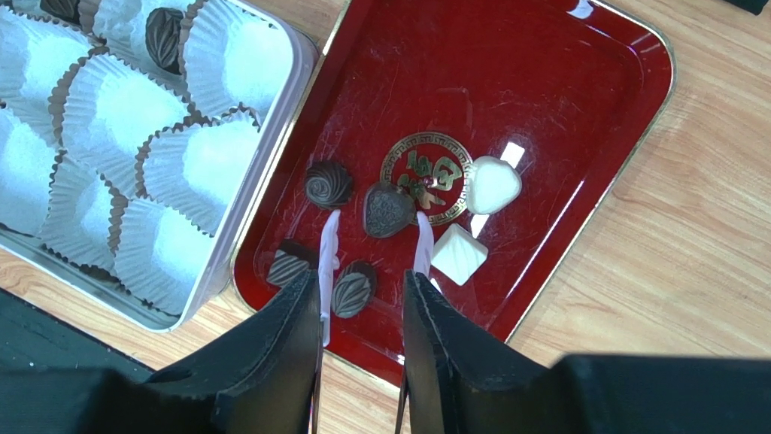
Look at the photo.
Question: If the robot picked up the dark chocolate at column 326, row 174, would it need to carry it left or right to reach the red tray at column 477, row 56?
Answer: right

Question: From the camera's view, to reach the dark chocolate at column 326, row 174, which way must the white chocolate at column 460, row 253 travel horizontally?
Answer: left

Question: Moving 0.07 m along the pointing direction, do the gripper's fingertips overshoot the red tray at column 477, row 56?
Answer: no

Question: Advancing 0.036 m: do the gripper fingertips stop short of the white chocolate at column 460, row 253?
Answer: yes

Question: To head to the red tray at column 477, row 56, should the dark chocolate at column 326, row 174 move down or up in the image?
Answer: up

